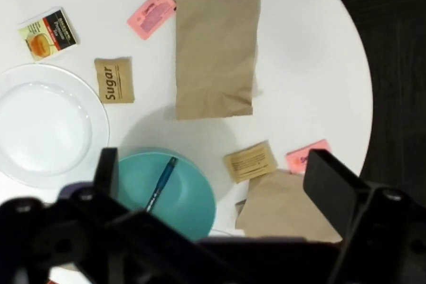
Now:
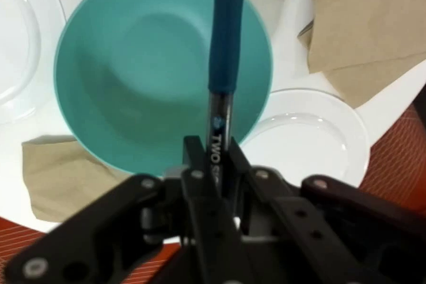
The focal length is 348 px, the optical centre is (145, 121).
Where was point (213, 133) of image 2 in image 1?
moved
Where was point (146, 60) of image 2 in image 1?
[144, 185]
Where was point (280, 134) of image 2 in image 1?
hidden
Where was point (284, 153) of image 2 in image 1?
hidden
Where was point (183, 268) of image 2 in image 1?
on the gripper
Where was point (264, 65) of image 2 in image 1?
[208, 222]
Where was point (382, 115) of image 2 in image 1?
hidden
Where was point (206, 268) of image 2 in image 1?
on the gripper
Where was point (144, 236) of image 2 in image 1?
on the gripper
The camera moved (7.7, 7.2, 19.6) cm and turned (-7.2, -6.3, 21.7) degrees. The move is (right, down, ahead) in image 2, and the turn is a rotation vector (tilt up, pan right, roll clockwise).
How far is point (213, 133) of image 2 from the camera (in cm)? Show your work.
Match in image 1: it moved, so can't triangulate
Estimated depth ~ 15.1 cm
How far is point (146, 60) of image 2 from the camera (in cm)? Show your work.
Match in image 1: (144, 185)
Lens distortion: small
Without the rotation = (144, 185) rotated by (7.2, 6.3, -21.7) degrees = (197, 131)
Shift in y = 131 - 60 = 71 px
Pixels from centre = 131 - 121 = 10 px
Depth = (focal length * move down - pixels from centre * move ahead) / shift = (348 * 7.2 - 10 * 19.6) / 71 = (2505.6 - 196) / 71 = 2309.6 / 71 = 32.5 cm
